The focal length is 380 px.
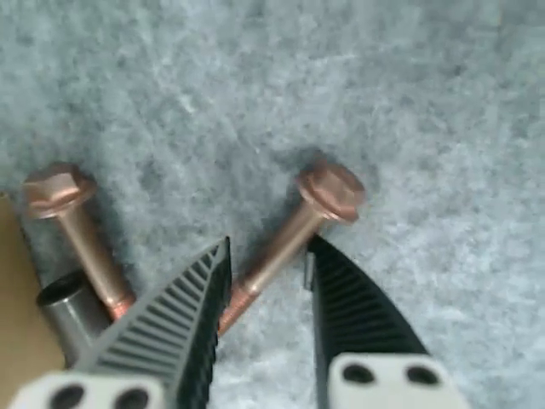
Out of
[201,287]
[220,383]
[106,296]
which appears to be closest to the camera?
[201,287]

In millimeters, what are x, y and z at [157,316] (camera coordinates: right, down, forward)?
(-27, 27, 94)

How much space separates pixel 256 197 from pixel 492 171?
2.88 inches

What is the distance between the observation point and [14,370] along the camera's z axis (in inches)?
4.66

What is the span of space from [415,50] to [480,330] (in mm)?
101

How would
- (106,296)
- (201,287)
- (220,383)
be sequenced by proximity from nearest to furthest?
(201,287), (106,296), (220,383)

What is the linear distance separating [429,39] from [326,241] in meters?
0.07

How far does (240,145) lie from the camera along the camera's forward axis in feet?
0.40

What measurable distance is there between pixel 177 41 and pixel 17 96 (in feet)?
0.18

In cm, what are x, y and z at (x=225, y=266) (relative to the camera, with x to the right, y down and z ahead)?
(-1.4, 1.9, 11.7)

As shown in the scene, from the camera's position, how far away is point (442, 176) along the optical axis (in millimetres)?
119

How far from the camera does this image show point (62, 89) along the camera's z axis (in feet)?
0.39

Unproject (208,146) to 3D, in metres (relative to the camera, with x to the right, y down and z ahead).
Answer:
(-0.020, -0.019, 0.122)

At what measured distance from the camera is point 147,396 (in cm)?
7.1

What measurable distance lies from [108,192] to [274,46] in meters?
0.07

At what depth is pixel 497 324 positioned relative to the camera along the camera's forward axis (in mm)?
138

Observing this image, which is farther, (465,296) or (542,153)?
(465,296)

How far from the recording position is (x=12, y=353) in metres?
0.12

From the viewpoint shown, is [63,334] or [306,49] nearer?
[306,49]

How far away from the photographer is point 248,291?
12.8cm

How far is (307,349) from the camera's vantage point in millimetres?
148

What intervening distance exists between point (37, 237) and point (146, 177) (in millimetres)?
45

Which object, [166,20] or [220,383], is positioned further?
[220,383]
